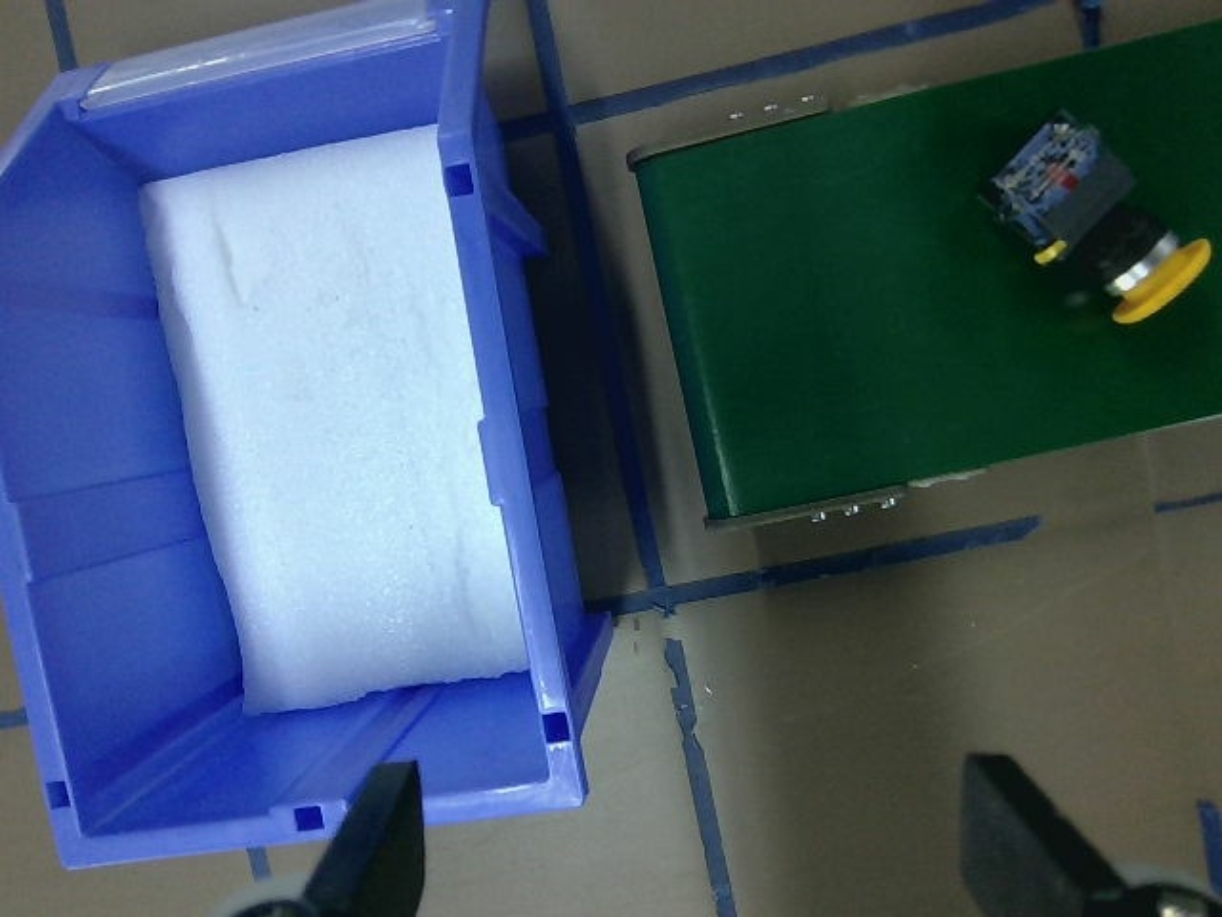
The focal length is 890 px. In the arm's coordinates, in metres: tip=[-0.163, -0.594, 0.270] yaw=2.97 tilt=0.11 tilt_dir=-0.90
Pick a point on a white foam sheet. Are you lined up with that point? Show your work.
White foam sheet: pixel (308, 266)
Going straight down, the gripper lands at: (693, 555)
Gap right in the picture ≈ -0.175 m
Gap up in the picture ≈ 0.142 m
Picture right, in the arm's axes = (cos(yaw), sin(yaw)) = (cos(2.97), sin(2.97)) = (-0.985, 0.171)
Picture up, in the arm's axes = (-sin(yaw), cos(yaw)) = (-0.171, -0.985)
Move = gap right × picture right + gap up × picture up = -0.175 × (-0.985, 0.171) + 0.142 × (-0.171, -0.985) = (0.148, -0.170) m
New position = tip + move = (-0.163, -0.594) + (0.148, -0.170) = (-0.015, -0.764) m
Distance to move = √(0.148² + (-0.170)²) = 0.225 m
Lined up (within 0.02 m)? 0.225 ≥ 0.02, so no
